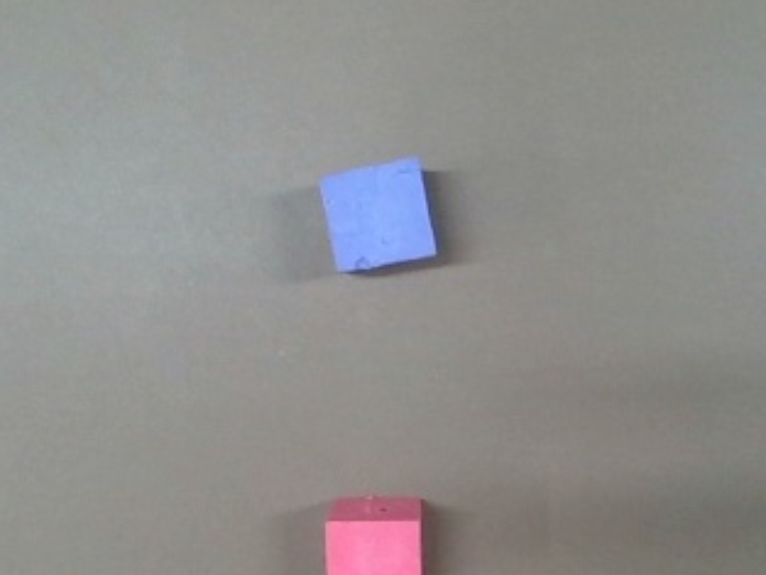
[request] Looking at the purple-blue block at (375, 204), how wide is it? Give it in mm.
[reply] I'd put it at 60 millimeters.
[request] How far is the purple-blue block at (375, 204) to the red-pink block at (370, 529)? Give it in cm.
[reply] About 20 centimeters, straight-line.
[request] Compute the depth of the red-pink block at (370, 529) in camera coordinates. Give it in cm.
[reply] Roughly 60 centimeters.
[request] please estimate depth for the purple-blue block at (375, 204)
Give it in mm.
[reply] Depth: 571 millimeters.
